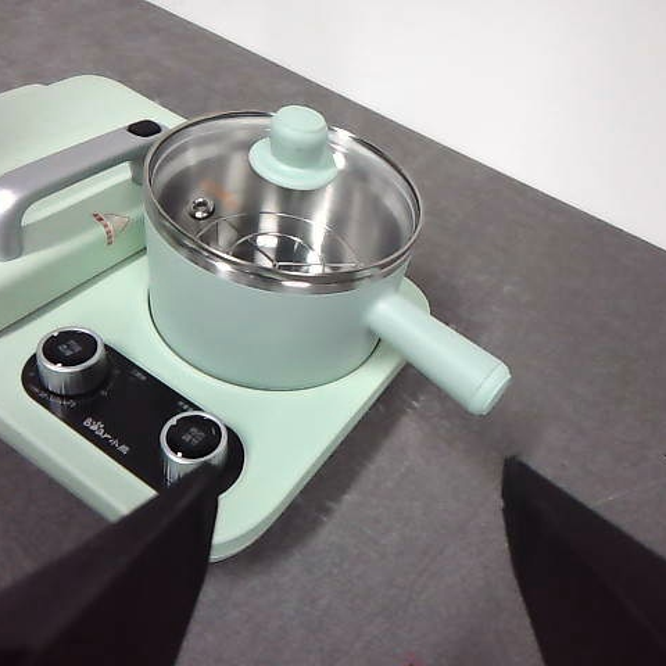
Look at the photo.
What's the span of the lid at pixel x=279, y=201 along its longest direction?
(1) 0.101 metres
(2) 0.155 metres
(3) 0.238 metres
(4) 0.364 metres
2
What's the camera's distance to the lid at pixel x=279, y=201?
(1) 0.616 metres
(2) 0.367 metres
2
